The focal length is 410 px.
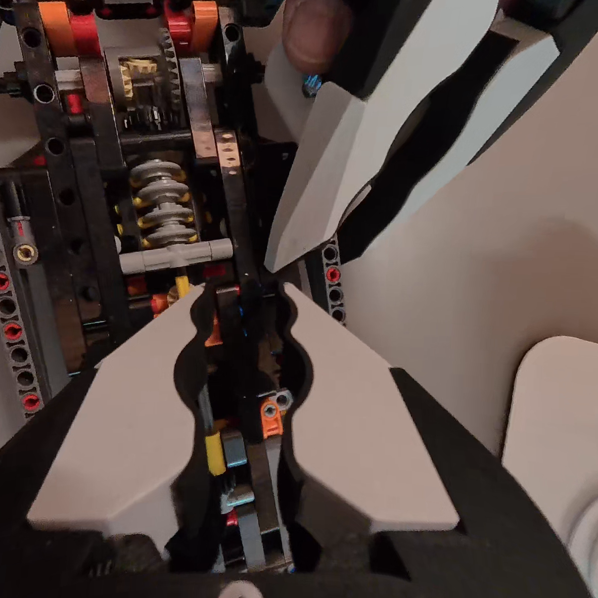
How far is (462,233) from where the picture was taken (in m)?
0.240

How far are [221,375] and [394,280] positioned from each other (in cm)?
11.4

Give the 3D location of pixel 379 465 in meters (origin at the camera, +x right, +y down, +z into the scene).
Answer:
(0.014, 0.030, 0.072)

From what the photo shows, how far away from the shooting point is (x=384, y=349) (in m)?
0.220

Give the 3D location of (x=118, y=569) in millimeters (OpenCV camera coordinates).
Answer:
(-27, 40, 54)

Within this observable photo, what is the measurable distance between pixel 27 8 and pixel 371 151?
0.119 m

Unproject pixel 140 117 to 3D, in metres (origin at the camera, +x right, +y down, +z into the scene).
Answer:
(-0.056, -0.063, 0.141)

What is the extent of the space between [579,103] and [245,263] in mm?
239

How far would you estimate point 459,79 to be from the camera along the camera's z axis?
140mm

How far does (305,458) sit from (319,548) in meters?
0.148

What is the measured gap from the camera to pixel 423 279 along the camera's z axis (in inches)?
9.08

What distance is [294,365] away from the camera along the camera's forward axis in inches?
4.08

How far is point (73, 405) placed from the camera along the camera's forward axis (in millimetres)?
76

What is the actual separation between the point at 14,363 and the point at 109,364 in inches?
2.59

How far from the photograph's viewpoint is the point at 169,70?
0.464 ft

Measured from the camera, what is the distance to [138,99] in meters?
0.141

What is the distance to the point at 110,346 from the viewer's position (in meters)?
0.134
